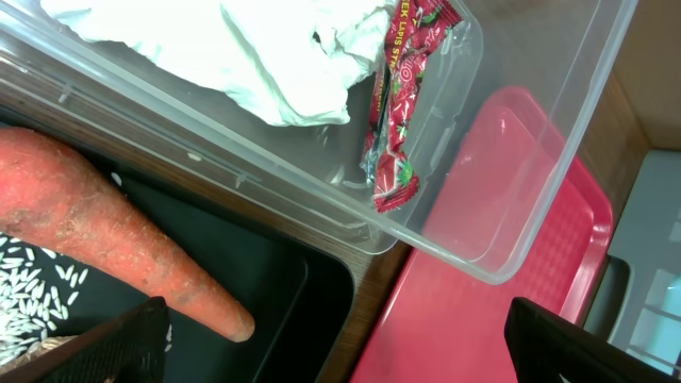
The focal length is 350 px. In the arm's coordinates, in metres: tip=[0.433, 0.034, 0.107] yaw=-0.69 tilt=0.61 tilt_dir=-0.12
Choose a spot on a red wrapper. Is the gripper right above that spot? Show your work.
Red wrapper: pixel (424, 19)
Going straight down, the gripper lands at: (236, 227)
Gap right in the picture ≈ 0.096 m
Gap up in the picture ≈ 0.116 m
Picture right, in the arm's axes = (cos(yaw), sin(yaw)) = (cos(-0.69), sin(-0.69)) = (0.771, -0.637)
Picture up, in the arm's axes = (-sin(yaw), cos(yaw)) = (0.637, 0.771)
Move = gap right × picture right + gap up × picture up = 0.096 × (0.771, -0.637) + 0.116 × (0.637, 0.771) = (0.148, 0.028) m
New position = tip + move = (0.433, 0.034) + (0.148, 0.028) = (0.581, 0.062) m
Length of the move = √(0.148² + 0.028²) = 0.151 m
Lined up (within 0.02 m)? 0.151 ≥ 0.02, so no
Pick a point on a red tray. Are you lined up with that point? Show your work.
Red tray: pixel (436, 342)
Going straight down, the gripper lands at: (236, 227)
Gap right in the picture ≈ 0.170 m
Gap up in the picture ≈ -0.123 m
Picture right, in the arm's axes = (cos(yaw), sin(yaw)) = (cos(-0.69), sin(-0.69)) = (0.771, -0.637)
Picture up, in the arm's axes = (-sin(yaw), cos(yaw)) = (0.637, 0.771)
Move = gap right × picture right + gap up × picture up = 0.170 × (0.771, -0.637) + (-0.123) × (0.637, 0.771) = (0.053, -0.203) m
New position = tip + move = (0.433, 0.034) + (0.053, -0.203) = (0.486, -0.169) m
Length of the move = √(0.053² + (-0.203)²) = 0.210 m
Lined up (within 0.02 m)? 0.210 ≥ 0.02, so no
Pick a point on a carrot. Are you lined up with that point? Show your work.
Carrot: pixel (67, 213)
Going straight down, the gripper lands at: (236, 227)
Gap right in the picture ≈ -0.069 m
Gap up in the picture ≈ 0.021 m
Picture right, in the arm's axes = (cos(yaw), sin(yaw)) = (cos(-0.69), sin(-0.69)) = (0.771, -0.637)
Picture up, in the arm's axes = (-sin(yaw), cos(yaw)) = (0.637, 0.771)
Move = gap right × picture right + gap up × picture up = -0.069 × (0.771, -0.637) + 0.021 × (0.637, 0.771) = (-0.040, 0.060) m
New position = tip + move = (0.433, 0.034) + (-0.040, 0.060) = (0.393, 0.094) m
Length of the move = √((-0.040)² + 0.060²) = 0.072 m
Lined up (within 0.02 m)? 0.072 ≥ 0.02, so no
